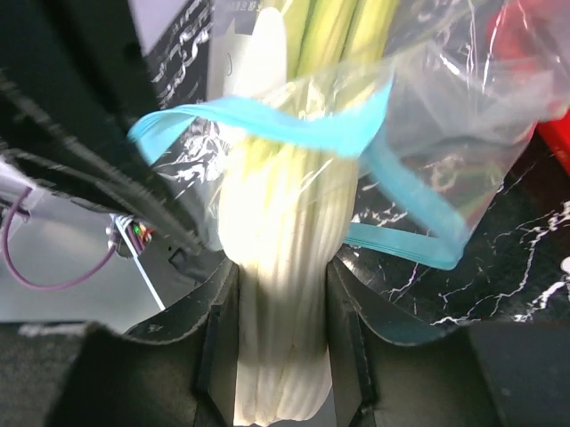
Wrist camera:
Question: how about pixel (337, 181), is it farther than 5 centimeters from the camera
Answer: yes

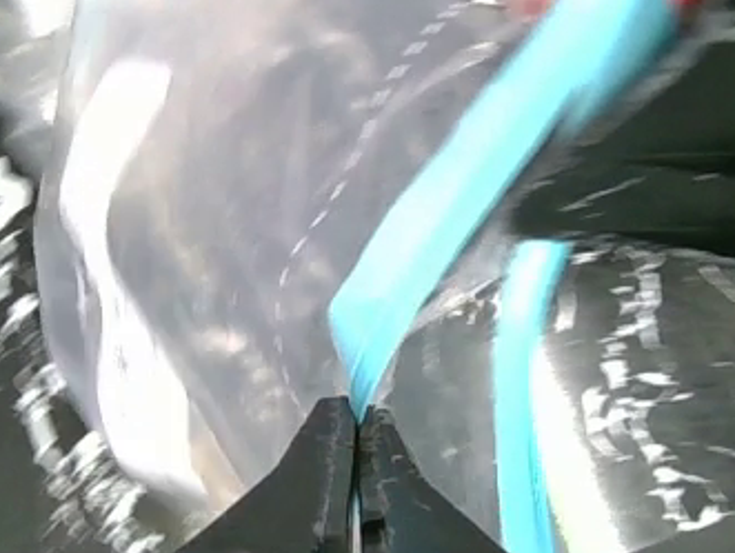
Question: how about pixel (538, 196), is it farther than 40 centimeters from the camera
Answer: no

